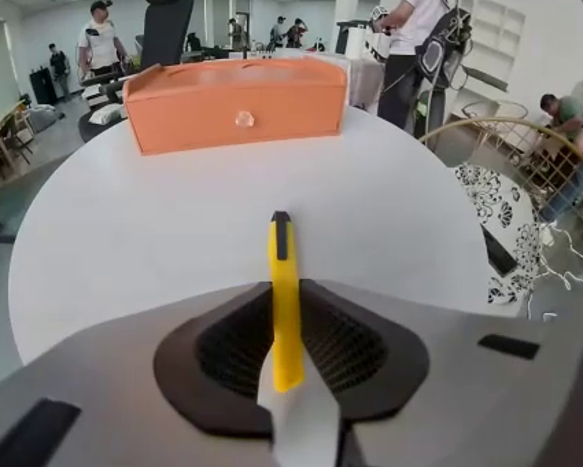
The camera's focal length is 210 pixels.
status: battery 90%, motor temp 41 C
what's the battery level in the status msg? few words 90%
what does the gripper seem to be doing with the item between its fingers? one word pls Grasping
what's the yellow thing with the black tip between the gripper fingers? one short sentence It looks like a utility knife.
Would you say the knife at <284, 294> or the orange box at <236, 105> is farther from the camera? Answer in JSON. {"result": "orange box"}
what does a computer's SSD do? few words Stores data long-term
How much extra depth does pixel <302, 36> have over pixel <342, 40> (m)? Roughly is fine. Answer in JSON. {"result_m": 1.81}
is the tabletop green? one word No
